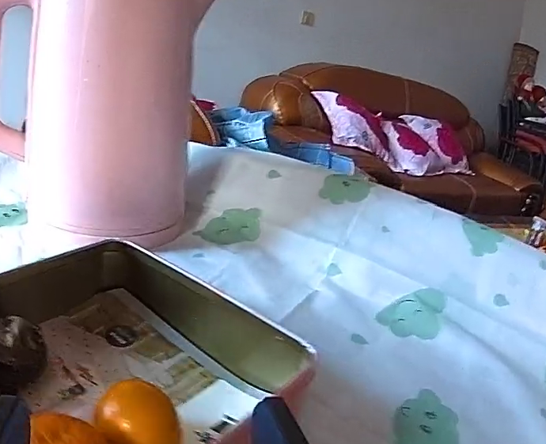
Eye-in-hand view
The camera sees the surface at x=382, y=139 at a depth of 101 inches.
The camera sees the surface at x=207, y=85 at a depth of 105 inches.
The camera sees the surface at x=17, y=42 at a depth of 80 inches.
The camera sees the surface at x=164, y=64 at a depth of 13 inches.
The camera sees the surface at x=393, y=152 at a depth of 102 inches.
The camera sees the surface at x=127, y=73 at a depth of 13 inches.
